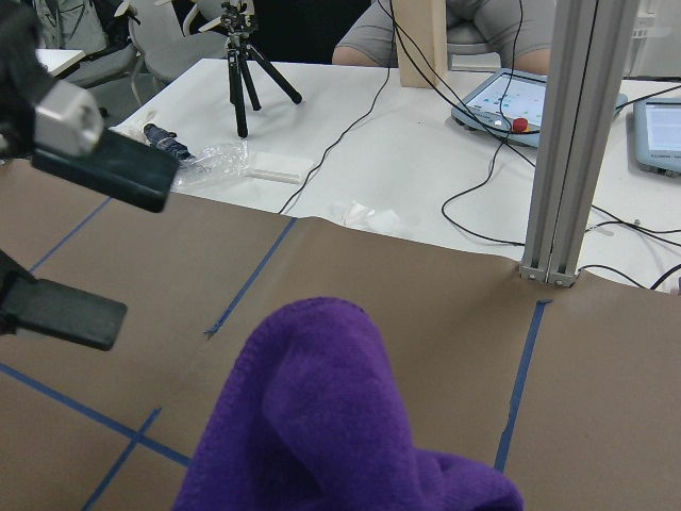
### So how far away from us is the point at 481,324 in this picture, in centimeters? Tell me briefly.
Approximately 62 cm.

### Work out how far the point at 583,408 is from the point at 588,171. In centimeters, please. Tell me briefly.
That's roughly 25 cm.

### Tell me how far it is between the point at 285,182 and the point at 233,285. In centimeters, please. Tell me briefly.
It's about 39 cm.

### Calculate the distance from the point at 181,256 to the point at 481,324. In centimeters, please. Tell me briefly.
Looks like 49 cm.

